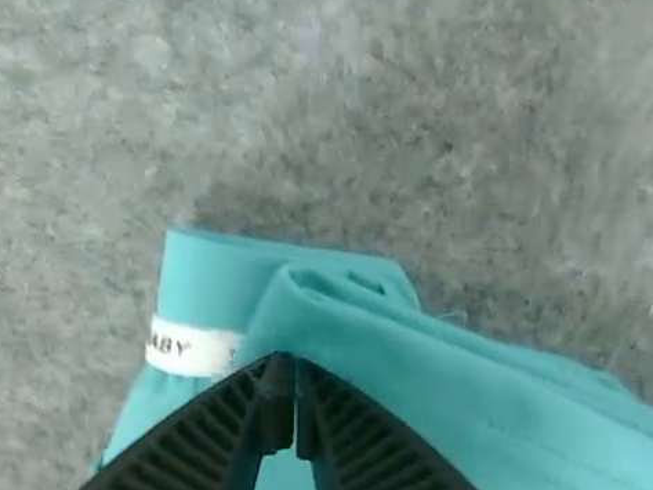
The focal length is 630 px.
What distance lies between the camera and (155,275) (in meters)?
0.142

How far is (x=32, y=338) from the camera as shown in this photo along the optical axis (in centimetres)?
14.0

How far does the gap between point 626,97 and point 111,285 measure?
0.127 m

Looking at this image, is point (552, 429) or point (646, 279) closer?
point (552, 429)

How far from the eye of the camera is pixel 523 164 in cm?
14.8

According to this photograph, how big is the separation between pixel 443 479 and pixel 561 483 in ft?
0.168

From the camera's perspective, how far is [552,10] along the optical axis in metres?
0.146

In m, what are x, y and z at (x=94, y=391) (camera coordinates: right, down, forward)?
(-0.053, 0.034, 0.142)

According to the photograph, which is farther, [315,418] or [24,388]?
[24,388]

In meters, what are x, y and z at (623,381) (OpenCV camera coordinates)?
(0.073, 0.034, 0.154)

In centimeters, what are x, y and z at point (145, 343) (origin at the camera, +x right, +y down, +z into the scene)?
(-4.1, 2.2, 14.1)

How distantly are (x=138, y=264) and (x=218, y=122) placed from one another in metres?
0.037

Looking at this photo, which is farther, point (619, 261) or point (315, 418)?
point (619, 261)

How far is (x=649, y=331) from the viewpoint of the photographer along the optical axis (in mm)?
154

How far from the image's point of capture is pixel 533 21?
146 millimetres

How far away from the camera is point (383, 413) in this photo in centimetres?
11.1

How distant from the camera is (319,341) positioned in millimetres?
127

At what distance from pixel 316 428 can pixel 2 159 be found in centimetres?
9.0

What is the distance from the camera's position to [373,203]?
145 mm

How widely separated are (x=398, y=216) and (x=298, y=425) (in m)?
0.054

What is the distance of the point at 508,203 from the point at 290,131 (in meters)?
0.054
